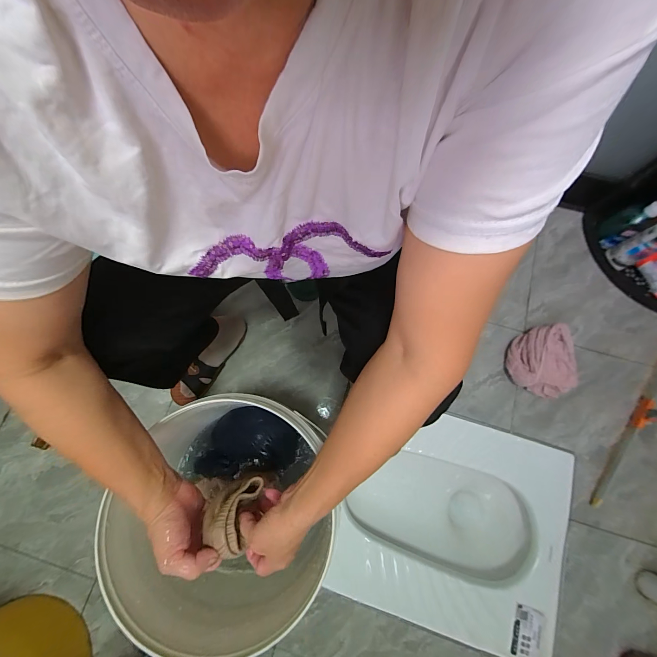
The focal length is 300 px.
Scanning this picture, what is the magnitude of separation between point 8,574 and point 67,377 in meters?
0.725

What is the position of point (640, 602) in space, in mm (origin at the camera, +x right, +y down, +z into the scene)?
(640, 562, 607)

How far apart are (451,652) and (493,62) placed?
2.976ft

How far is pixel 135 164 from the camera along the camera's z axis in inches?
6.52

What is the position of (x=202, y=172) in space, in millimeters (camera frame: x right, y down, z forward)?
(-81, -100, 189)

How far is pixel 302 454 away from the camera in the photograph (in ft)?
1.803

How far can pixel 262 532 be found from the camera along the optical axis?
31.3 cm

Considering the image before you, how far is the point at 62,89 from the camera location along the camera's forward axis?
0.131 metres

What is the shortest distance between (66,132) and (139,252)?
87mm

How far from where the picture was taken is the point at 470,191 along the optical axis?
0.150m

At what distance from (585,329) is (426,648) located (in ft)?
2.639

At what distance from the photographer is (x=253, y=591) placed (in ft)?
1.486

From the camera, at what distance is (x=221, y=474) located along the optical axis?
526 millimetres

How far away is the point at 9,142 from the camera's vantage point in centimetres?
14.2

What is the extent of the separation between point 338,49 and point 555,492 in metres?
0.884

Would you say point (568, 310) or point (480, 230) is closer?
point (480, 230)

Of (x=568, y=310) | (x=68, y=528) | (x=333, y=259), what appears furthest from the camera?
(x=568, y=310)

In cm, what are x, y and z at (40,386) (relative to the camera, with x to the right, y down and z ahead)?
(-25.8, 5.2, 26.5)

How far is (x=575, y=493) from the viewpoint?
2.179 ft

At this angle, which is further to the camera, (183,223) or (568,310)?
(568,310)

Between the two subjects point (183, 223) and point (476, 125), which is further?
point (183, 223)

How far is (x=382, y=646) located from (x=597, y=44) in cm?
88.9

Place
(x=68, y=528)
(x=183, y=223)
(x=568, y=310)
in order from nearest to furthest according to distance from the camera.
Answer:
1. (x=183, y=223)
2. (x=68, y=528)
3. (x=568, y=310)
